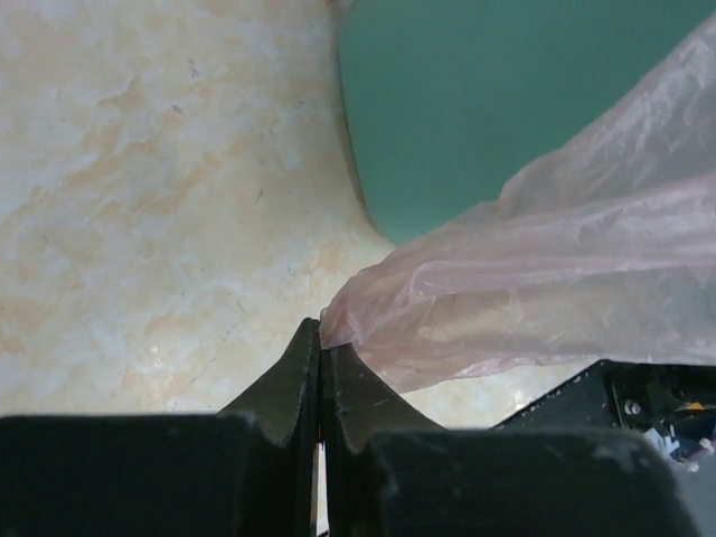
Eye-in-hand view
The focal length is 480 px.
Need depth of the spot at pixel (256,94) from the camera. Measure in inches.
About 11.5 inches.
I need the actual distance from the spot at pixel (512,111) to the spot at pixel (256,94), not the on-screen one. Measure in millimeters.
About 160 millimeters.
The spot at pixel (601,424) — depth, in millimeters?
About 446 millimeters.
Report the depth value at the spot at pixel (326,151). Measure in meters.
About 0.316 meters.
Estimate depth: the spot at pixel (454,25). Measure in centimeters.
About 21.4 centimeters.
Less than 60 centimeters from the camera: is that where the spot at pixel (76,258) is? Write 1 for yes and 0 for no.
1
